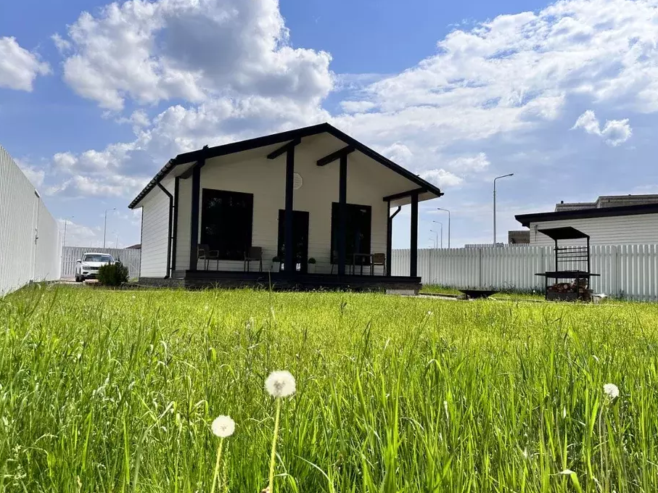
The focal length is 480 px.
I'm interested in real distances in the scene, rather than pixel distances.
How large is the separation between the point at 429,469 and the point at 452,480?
73 millimetres

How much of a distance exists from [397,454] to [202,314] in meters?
3.82

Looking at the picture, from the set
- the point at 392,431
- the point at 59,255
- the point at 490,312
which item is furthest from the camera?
the point at 59,255

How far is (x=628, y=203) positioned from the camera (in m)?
32.5

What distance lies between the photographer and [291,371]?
87.9 inches

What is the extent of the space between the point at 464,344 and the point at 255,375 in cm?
151

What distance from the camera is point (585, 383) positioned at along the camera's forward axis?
193 cm

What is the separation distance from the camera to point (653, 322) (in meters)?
5.07

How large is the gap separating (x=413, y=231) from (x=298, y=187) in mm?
4175

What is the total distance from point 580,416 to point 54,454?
175cm

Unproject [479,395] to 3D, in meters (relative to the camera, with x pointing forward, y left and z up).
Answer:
(1.81, -0.58, -0.57)

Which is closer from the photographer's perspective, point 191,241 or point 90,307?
point 90,307

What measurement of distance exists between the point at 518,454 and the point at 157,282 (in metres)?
16.1

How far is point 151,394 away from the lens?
73.3 inches

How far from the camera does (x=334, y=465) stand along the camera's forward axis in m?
1.24

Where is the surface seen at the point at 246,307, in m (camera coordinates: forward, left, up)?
(5.54, 0.96, -0.71)

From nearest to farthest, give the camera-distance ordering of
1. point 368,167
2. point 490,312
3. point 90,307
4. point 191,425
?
point 191,425 → point 90,307 → point 490,312 → point 368,167

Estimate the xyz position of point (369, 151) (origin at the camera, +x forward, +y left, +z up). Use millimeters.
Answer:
(14788, -1265, 2942)

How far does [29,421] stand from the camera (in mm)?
1551

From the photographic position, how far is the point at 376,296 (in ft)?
32.8

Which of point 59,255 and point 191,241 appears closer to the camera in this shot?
point 191,241

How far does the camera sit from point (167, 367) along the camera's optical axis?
2.13m
